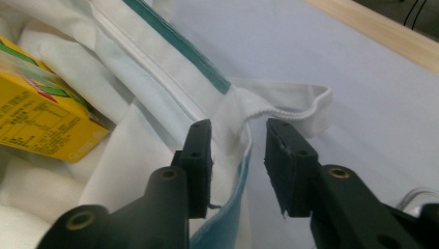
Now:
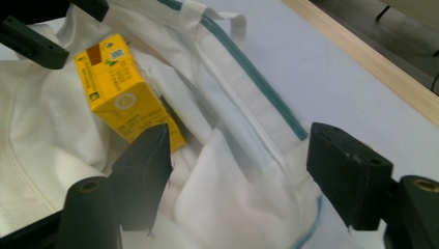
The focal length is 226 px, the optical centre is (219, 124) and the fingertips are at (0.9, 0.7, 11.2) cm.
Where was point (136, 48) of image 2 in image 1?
[32, 29]
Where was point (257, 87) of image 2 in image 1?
[165, 39]
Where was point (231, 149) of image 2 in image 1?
[152, 126]
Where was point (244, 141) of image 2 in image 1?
[159, 110]
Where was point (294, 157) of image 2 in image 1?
[220, 117]
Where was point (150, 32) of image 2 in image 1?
[36, 2]
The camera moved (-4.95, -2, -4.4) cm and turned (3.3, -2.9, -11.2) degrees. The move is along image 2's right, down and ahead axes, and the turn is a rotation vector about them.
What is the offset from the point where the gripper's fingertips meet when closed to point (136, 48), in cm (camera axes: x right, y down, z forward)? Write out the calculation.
Match in image 1: (32, 29)
Lens distortion: small
Without the rotation = (32, 29) rotated by (-3.3, 2.9, 11.2) degrees = (74, 16)
Disparity in x = 74 − 136 = -62 px
Pixels from centre = 74 − 219 = -145 px
Depth = (focal length × move right − pixels from centre × move ahead) ÷ disparity = (226 × (-4.95) − (-145) × (-4.4)) ÷ (-62) = (-1118.7 − 638) ÷ (-62) = -1756.7 ÷ (-62) = 28.3 cm
Right of the camera = (x − centre x) × depth ÷ focal length = (136 − 219) × 28.3 ÷ 226 = -10.4 cm
Down from the camera = (y − centre y) × depth ÷ focal length = (48 − 124) × 28.3 ÷ 226 = -9.5 cm
From the fingertips = (right, down, depth) − fingertips = (-10.4, -9.5, 28.3) − (0.9, 0.7, 11.2) = (-11.3, -10.2, 17.1) cm
If I closed now, would that point be between the fingertips? no
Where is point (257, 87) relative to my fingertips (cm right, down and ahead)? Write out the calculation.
Match in image 1: (165, 39)
Lens distortion: small
Without the rotation = (165, 39) rotated by (-3.3, 2.9, 11.2) degrees = (194, 47)
Disparity in x = 194 − 257 = -63 px
Pixels from centre = 194 − 219 = -25 px
Depth = (focal length × move right − pixels from centre × move ahead) ÷ disparity = (226 × (-4.95) − (-25) × (-4.4)) ÷ (-63) = (-1118.7 − 110) ÷ (-63) = -1228.7 ÷ (-63) = 19.5 cm
Right of the camera = (x − centre x) × depth ÷ focal length = (257 − 219) × 19.5 ÷ 226 = 3.3 cm
Down from the camera = (y − centre y) × depth ÷ focal length = (87 − 124) × 19.5 ÷ 226 = -3.2 cm
From the fingertips = (right, down, depth) − fingertips = (3.3, -3.2, 19.5) − (0.9, 0.7, 11.2) = (2.4, -3.9, 8.3) cm
If I closed now, would that point be between the fingertips? no
